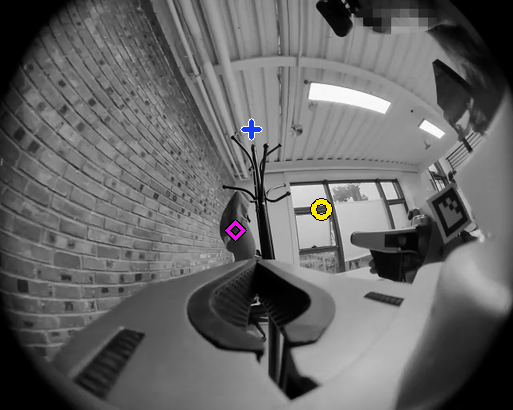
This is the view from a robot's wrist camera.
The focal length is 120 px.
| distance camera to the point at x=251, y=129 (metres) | 1.79 |
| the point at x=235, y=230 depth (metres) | 0.37 |
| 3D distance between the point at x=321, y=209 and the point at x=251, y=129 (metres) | 2.15 |
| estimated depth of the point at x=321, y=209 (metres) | 2.47 |
